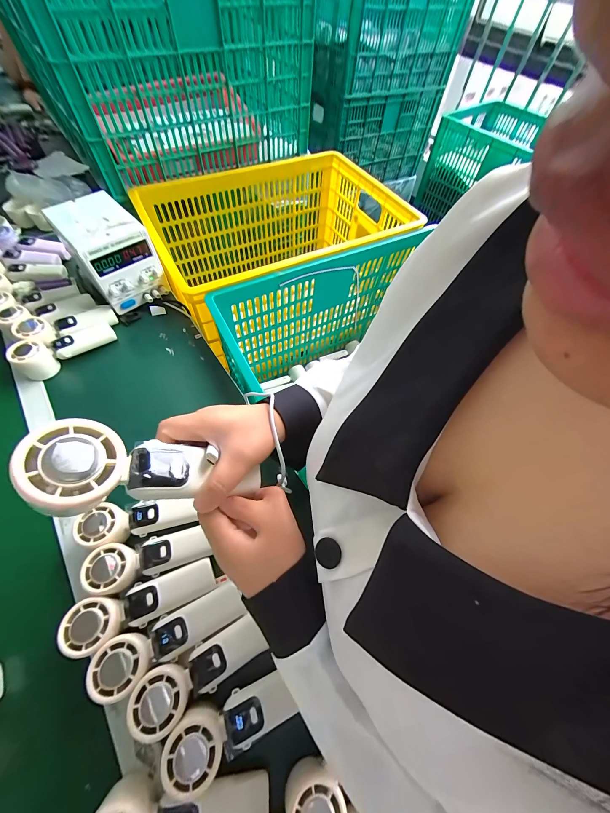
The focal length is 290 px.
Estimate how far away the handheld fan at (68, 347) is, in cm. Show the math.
Edge pixels: (7, 361), (116, 336)
Real size ≈ 21.5 cm
Size in the image = sqrt((116 - 7)^2 + (361 - 336)^2) = 112 px
Distance = focal length * real size / size in the image = 290 * 21.5 / 112 = 55.7 cm
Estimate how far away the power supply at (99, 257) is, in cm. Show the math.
Edge pixels: (78, 198), (148, 301)
Real size ≈ 25.9 cm
Size in the image = sqrt((148 - 78)^2 + (301 - 198)^2) = 125 px
Distance = focal length * real size / size in the image = 290 * 25.9 / 125 = 60.1 cm
